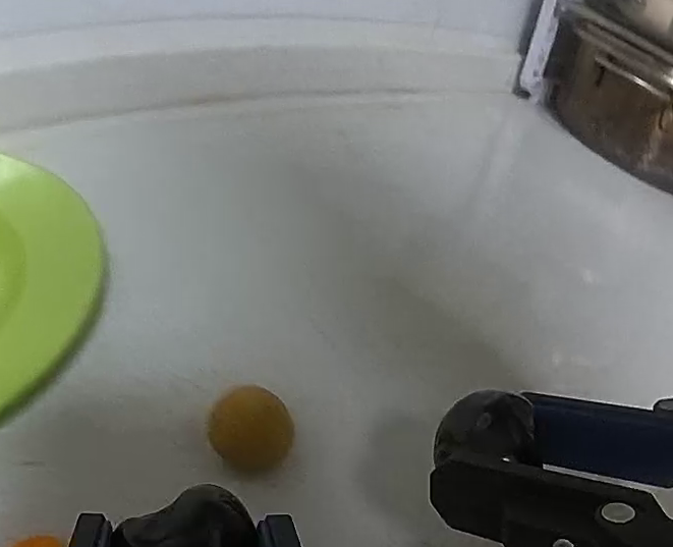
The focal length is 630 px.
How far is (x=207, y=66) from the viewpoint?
1.373 feet

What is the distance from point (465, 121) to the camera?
52.7 centimetres

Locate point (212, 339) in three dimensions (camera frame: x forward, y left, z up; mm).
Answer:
(244, 49, -26)

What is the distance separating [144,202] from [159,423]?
145mm

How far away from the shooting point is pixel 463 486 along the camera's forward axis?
13.7cm

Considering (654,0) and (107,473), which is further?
(654,0)

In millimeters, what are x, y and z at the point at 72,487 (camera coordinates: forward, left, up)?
(176, 82, -67)

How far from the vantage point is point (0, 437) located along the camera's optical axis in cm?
18.2

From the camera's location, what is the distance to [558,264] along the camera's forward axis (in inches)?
14.46

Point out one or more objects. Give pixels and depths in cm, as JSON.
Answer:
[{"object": "tan round fruit", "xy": [249, 429], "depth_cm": 19.0}]

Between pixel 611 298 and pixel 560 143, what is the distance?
0.250 m

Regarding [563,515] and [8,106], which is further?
[8,106]

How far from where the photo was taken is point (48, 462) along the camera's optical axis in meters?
0.180

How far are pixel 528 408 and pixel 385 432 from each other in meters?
0.080

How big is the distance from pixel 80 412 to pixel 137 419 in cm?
2.1

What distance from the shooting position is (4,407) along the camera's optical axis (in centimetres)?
17.3

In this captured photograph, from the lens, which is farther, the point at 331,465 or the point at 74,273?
the point at 74,273

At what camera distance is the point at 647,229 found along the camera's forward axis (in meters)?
0.461
